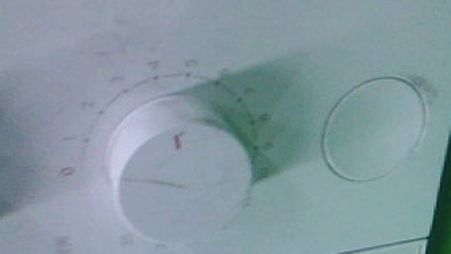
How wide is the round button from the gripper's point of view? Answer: 35 mm
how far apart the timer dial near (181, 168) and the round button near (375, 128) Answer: 64 mm
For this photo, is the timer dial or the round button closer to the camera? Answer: the timer dial
